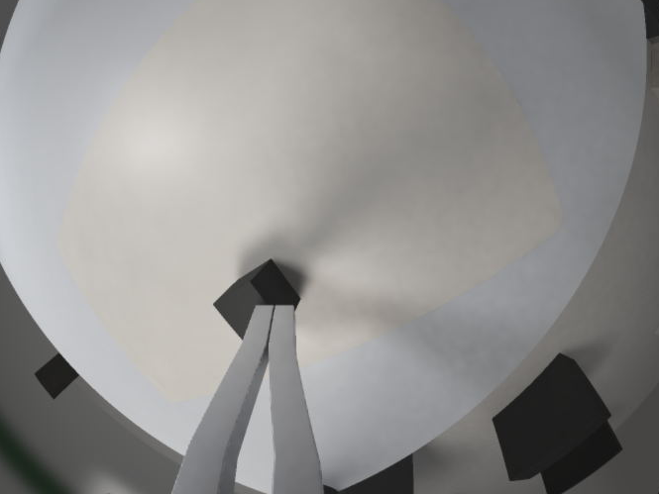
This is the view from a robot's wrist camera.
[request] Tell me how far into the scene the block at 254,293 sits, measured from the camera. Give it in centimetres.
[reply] 12.3 cm
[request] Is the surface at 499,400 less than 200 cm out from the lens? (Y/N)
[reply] Y
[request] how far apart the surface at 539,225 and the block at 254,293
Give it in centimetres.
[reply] 16.6 cm
